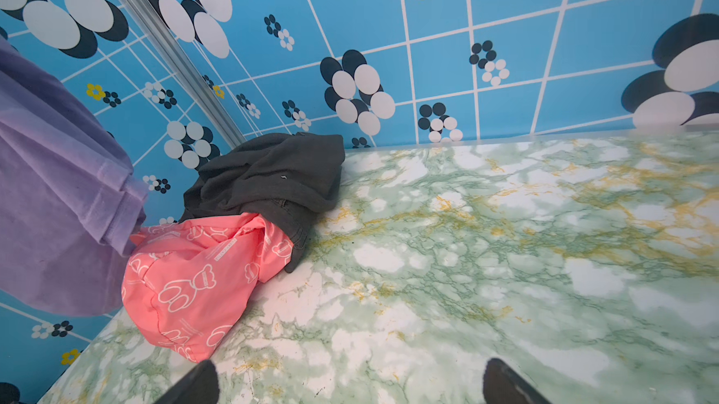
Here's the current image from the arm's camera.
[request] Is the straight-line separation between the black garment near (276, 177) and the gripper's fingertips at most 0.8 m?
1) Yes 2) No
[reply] 1)
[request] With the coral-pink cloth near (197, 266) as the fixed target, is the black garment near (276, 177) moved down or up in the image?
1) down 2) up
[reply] 1)
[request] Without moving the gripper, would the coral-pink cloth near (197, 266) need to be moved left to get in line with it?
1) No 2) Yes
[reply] 1)
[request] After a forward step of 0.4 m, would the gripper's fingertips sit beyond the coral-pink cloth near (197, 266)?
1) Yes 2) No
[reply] 1)
